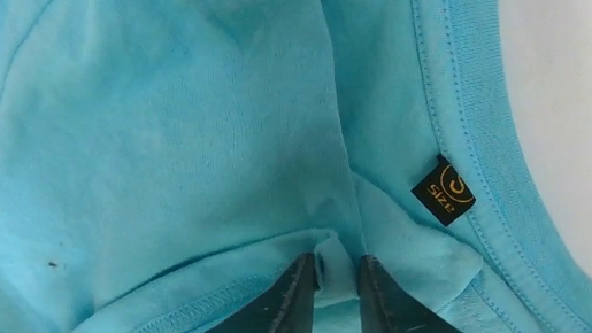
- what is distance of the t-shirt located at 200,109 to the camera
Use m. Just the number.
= 0.140
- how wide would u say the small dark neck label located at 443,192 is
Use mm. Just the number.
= 17
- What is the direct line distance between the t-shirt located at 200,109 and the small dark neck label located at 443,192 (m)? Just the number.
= 0.081
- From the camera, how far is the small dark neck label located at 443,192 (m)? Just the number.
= 0.138
